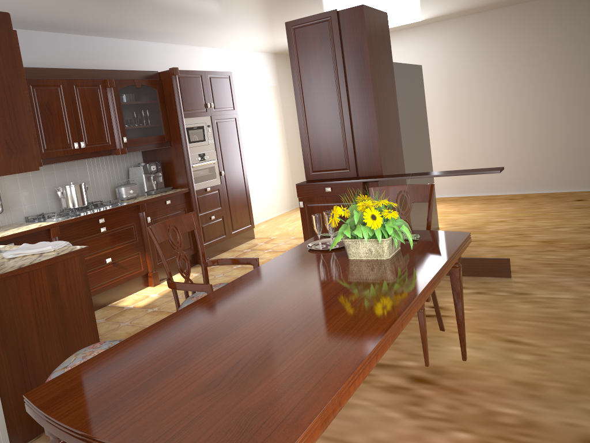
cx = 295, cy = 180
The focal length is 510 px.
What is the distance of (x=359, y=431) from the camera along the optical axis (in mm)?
2161

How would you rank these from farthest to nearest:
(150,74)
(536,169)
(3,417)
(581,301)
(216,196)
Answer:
(536,169), (216,196), (150,74), (581,301), (3,417)

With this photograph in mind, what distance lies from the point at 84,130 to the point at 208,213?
163cm

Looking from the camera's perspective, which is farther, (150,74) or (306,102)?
(150,74)

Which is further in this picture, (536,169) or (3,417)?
(536,169)

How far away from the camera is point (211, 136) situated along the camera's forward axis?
18.5 feet

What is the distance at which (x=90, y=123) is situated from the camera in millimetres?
4430

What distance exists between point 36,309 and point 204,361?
5.27ft

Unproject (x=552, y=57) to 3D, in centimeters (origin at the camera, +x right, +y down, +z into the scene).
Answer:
(324, -154, 642)

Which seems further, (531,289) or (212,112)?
(212,112)

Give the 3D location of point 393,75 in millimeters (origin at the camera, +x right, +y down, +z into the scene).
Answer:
(895, -954, 4615)

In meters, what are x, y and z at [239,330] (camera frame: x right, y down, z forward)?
(-0.16, 0.43, 1.44)

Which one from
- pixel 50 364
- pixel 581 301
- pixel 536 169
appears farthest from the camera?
pixel 536 169

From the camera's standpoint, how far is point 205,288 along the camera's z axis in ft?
7.17

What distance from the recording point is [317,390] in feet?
3.50

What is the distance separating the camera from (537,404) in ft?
7.17

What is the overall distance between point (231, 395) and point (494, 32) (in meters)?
6.70

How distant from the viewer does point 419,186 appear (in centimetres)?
251

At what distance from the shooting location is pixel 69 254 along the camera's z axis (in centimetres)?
266

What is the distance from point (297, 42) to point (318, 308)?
129 inches

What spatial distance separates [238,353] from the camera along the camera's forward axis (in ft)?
4.26

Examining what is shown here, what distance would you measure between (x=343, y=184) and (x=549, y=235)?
6.78 ft

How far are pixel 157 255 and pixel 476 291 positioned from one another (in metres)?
2.89
